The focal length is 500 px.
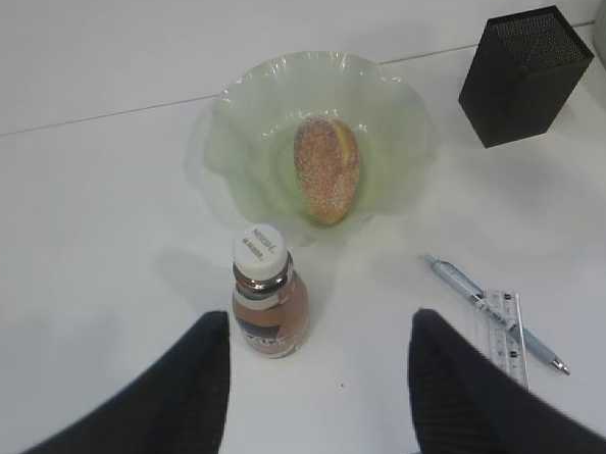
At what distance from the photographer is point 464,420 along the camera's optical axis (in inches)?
3.28

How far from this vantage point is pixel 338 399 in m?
0.411

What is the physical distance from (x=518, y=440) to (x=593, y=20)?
69.9cm

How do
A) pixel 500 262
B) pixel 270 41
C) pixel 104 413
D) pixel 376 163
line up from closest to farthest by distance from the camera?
pixel 104 413, pixel 500 262, pixel 376 163, pixel 270 41

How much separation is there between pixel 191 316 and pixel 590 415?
336mm

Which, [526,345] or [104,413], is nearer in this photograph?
[104,413]

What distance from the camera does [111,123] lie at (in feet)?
1.816

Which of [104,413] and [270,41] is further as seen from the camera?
[270,41]

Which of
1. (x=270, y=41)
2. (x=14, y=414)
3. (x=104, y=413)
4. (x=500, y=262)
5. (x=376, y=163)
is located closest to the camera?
(x=104, y=413)

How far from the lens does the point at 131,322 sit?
17.57 inches

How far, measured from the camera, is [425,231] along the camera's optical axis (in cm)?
48.1

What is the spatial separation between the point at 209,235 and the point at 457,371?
41.3 cm

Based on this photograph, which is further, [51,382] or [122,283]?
[122,283]

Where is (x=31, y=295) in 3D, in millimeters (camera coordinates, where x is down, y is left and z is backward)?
(61, 244, -462)

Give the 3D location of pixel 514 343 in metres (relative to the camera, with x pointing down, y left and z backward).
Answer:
(0.097, -0.178, -0.424)

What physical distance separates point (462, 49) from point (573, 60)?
177 mm

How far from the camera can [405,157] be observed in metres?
0.489

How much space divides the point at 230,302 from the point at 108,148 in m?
0.224

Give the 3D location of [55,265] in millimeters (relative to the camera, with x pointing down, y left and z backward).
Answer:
(36, 229, -475)

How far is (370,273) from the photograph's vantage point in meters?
0.462

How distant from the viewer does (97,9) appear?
64.2 centimetres

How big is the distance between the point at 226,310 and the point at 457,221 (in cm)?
23.4

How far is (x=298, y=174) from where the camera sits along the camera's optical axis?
459 mm
